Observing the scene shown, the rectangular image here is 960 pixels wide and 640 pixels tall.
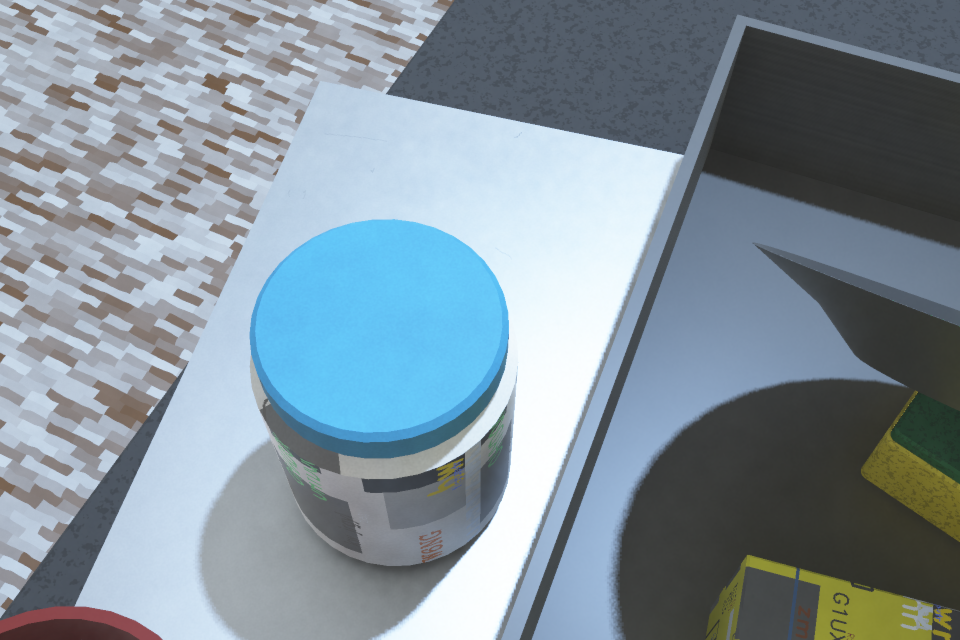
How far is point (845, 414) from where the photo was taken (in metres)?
0.40

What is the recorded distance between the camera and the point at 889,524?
373mm

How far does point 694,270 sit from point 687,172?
7.4 cm

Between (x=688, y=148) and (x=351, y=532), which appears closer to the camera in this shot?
(x=351, y=532)

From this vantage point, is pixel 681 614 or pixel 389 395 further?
pixel 681 614

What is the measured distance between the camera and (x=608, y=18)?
50.9 centimetres

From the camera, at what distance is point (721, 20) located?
1.668 feet

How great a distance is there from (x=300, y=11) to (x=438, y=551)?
1623mm

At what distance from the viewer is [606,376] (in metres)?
0.32

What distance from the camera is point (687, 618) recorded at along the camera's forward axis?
0.36 m

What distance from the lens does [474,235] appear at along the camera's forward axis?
0.44m

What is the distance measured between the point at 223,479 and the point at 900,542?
0.24m

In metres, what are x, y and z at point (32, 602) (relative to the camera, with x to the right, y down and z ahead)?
(-0.155, 0.098, 0.361)

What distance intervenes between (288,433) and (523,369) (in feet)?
0.43

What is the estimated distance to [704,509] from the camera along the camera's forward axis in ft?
1.23

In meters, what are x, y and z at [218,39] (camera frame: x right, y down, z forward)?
(-0.448, -0.481, 1.791)

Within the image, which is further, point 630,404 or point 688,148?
point 630,404
